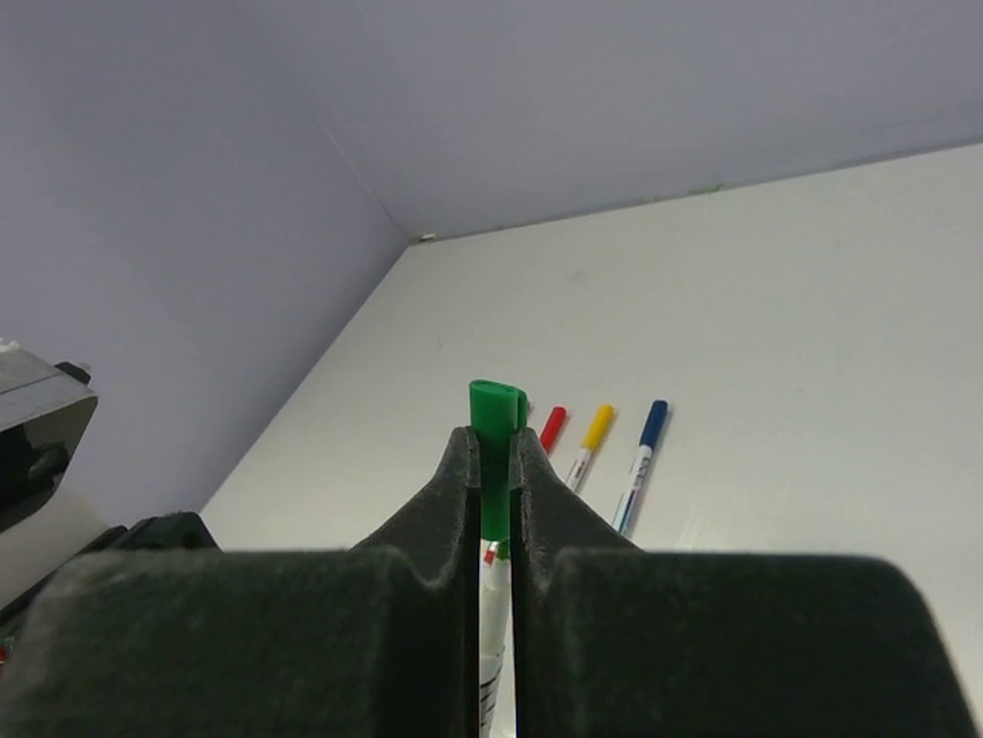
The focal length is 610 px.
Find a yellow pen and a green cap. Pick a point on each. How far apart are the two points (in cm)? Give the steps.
Yellow pen: at (599, 426), depth ~ 47.7 cm
Green cap: at (499, 406), depth ~ 14.0 cm
Offset in the image plane ~ 8.4 cm
Depth offset = 47.7 - 14.0 = 33.7 cm
Straight-line distance = sqrt(offset in the image plane**2 + depth offset**2) = sqrt(8.4**2 + 33.7**2) = 34.7 cm
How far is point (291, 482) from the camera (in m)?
0.67
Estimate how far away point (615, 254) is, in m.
0.65
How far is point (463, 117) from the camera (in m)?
0.76
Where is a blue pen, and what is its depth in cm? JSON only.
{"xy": [661, 408], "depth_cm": 45.5}
